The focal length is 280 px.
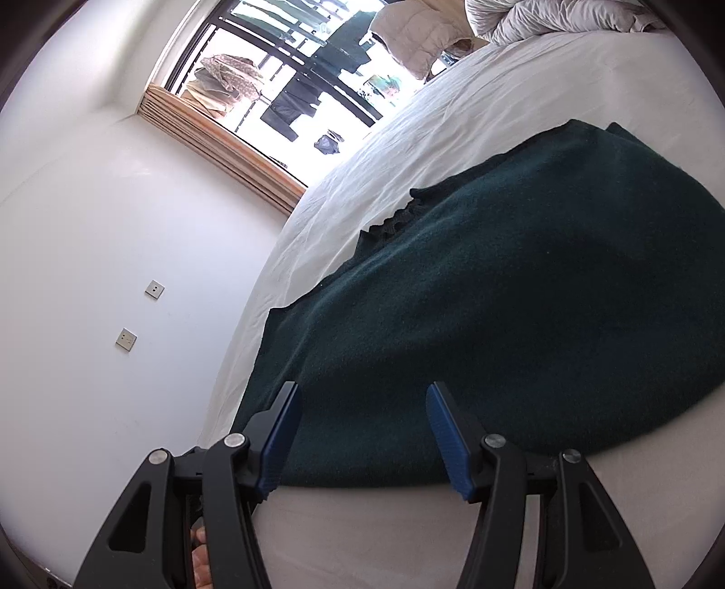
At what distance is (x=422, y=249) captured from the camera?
235 millimetres

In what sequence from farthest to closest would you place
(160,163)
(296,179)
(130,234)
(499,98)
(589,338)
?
1. (296,179)
2. (160,163)
3. (130,234)
4. (499,98)
5. (589,338)

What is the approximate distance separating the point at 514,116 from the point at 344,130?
3.54m

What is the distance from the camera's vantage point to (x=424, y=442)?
0.471 ft

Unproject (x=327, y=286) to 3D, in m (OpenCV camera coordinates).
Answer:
(-0.045, -0.038, 0.353)

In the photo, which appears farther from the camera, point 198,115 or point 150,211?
point 198,115

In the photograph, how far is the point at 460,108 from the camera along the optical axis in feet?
1.32

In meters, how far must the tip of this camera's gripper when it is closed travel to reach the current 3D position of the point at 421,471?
0.06

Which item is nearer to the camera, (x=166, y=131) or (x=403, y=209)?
(x=403, y=209)

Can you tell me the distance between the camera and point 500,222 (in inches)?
7.15

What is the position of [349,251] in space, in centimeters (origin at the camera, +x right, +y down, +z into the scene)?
(-2.0, -9.1, 38.8)

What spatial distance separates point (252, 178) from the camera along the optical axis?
6.703 ft

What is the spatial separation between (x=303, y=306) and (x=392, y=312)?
0.18m

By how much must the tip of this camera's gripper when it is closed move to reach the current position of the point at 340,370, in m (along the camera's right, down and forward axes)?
(-0.020, 0.010, 0.105)

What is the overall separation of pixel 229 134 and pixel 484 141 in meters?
2.38

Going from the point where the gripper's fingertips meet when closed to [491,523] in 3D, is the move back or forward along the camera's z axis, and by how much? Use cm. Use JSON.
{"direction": "back", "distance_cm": 8.1}

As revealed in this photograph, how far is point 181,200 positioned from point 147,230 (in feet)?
1.36

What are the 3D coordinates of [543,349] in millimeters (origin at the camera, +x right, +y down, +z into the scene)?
(91, 17, 119)

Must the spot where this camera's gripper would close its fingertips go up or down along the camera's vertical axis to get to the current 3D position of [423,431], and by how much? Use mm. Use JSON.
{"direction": "down", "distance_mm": 29}

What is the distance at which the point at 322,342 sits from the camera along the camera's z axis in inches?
10.96

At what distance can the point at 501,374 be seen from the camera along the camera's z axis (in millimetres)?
131

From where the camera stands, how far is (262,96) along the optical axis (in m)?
2.41

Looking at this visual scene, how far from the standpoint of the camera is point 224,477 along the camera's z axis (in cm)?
6.0

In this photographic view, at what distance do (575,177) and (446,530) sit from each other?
0.24 m

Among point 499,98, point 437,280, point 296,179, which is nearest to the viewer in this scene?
point 437,280

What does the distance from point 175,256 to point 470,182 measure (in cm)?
171.5
